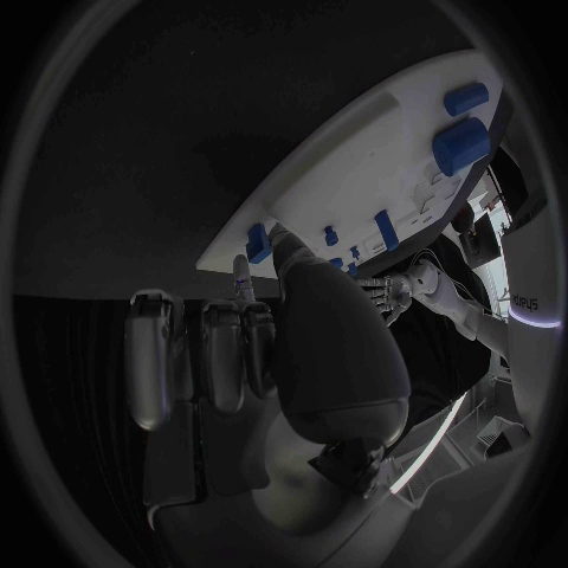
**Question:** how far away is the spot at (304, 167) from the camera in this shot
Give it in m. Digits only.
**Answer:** 0.092

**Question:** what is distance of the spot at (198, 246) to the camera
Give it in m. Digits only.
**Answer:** 0.152

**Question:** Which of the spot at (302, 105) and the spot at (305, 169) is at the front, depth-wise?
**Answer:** spot at (302, 105)

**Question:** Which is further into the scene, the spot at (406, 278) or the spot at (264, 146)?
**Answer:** spot at (406, 278)

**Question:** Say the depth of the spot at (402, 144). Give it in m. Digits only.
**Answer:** 0.078

